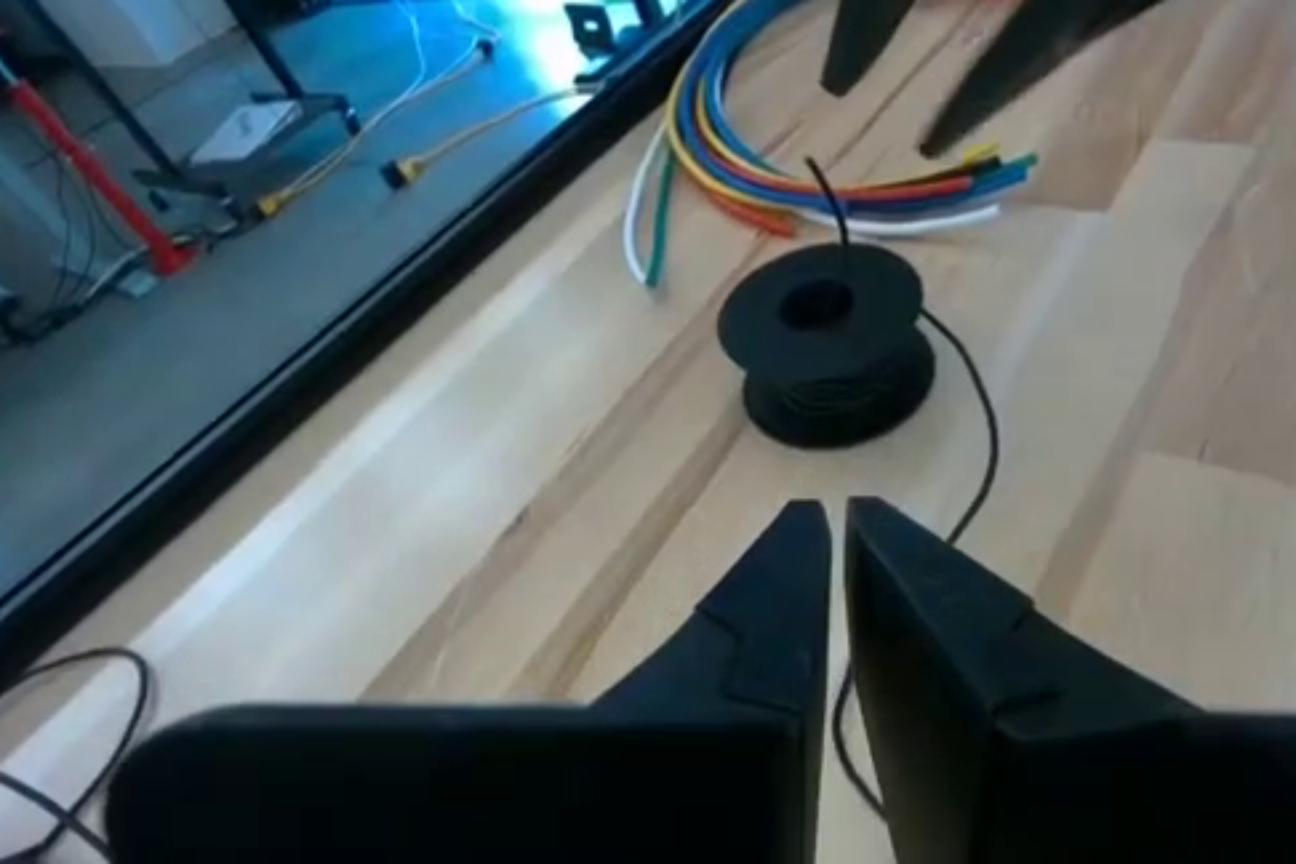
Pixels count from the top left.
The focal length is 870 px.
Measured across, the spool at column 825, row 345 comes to 5.6 cm.
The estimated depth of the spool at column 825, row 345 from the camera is 26.8 cm.
